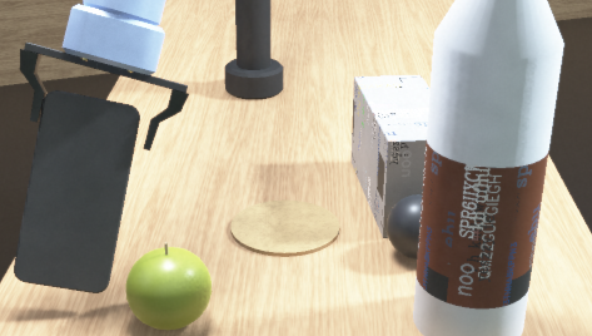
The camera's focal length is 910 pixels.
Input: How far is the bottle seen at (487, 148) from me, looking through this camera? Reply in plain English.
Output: In this image, the depth of the bottle seen at (487, 148) is roughly 0.610 meters.
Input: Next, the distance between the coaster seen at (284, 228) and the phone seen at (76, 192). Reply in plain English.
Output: Straight-line distance, the coaster seen at (284, 228) to the phone seen at (76, 192): 0.212 meters.
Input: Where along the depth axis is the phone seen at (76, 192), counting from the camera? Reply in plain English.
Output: The phone seen at (76, 192) appears at a camera distance of 0.709 meters.
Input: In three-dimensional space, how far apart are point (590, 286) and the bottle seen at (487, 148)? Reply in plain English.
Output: Straight-line distance, point (590, 286) to the bottle seen at (487, 148): 0.228 meters.
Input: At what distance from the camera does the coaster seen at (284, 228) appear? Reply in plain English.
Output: The distance between the lens and the coaster seen at (284, 228) is 0.846 meters.
